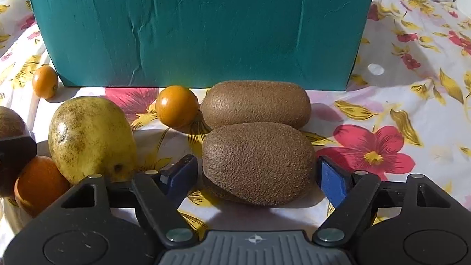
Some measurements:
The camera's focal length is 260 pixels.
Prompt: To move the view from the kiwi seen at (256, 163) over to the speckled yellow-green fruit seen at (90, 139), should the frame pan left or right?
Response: left

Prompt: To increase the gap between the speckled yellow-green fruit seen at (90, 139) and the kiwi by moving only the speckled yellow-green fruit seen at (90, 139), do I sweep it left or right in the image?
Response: left

